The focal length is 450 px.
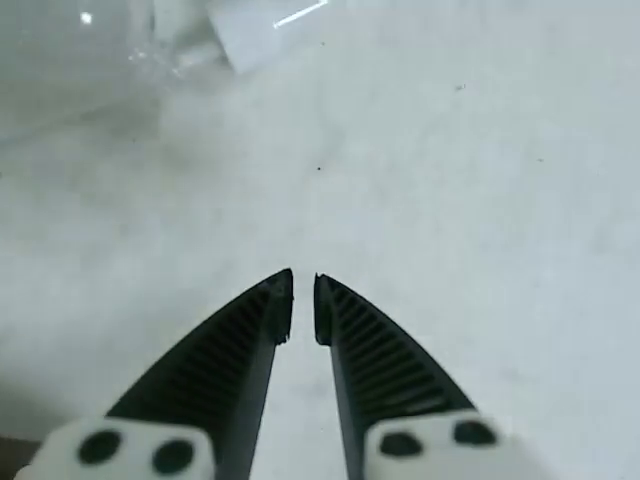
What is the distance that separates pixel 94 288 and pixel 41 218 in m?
0.03

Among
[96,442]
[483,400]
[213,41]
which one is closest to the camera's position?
[96,442]

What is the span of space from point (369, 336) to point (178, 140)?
105 mm

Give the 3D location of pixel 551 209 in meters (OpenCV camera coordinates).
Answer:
(0.097, -0.014, 0.199)

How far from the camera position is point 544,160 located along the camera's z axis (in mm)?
193

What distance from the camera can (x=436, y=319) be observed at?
20.1 cm

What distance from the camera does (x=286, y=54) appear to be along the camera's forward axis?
161 mm

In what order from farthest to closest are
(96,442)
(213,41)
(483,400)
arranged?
(483,400) → (213,41) → (96,442)

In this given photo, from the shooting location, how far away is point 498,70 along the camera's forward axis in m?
0.18

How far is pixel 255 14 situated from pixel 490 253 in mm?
134

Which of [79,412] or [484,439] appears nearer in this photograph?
[484,439]

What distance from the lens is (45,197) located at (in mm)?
161

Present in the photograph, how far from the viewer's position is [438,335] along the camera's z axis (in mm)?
202

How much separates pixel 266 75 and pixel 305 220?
56 millimetres

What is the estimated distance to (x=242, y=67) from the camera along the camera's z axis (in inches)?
6.33

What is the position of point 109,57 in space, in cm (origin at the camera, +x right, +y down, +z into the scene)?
(-7.5, -6.2, 15.4)

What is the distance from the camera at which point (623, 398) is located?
232 millimetres

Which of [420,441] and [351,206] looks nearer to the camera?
[420,441]

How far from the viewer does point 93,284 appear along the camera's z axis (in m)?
0.17

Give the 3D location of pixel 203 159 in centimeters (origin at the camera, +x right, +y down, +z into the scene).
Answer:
(-4.7, -3.0, 16.8)

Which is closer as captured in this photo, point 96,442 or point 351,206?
point 96,442

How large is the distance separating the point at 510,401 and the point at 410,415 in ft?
0.52

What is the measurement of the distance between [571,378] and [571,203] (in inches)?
3.45
